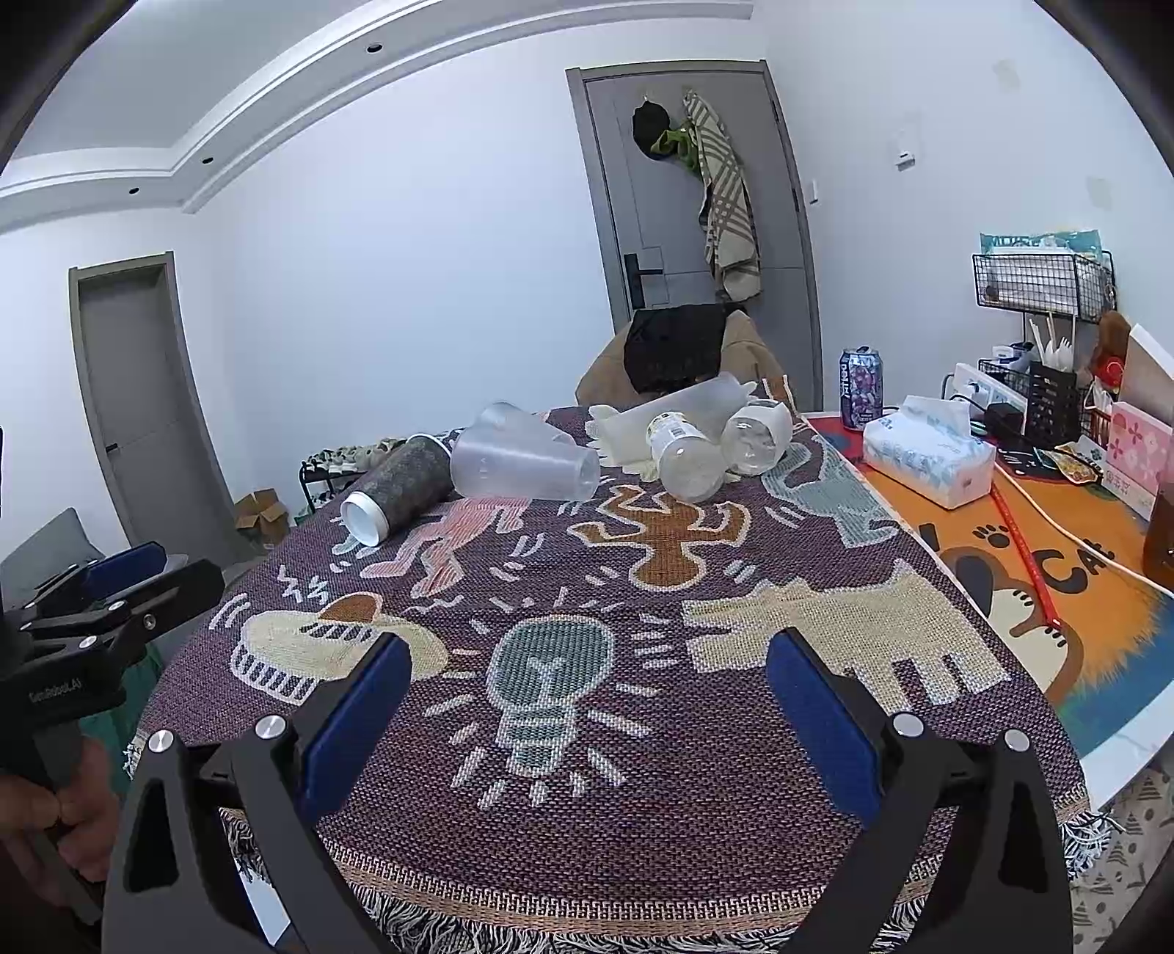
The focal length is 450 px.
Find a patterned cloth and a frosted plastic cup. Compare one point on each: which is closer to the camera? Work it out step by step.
Patterned cloth: at (588, 770), depth ≈ 19.3 cm
Frosted plastic cup: at (495, 461), depth ≈ 48.8 cm
Depths: 19.3 < 48.8
Closer: patterned cloth
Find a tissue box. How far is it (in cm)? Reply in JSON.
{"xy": [923, 445], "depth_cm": 35.4}
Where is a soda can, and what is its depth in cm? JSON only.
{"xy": [862, 395], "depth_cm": 51.8}
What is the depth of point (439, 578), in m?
0.37
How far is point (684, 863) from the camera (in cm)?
13.9
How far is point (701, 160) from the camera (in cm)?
133.5
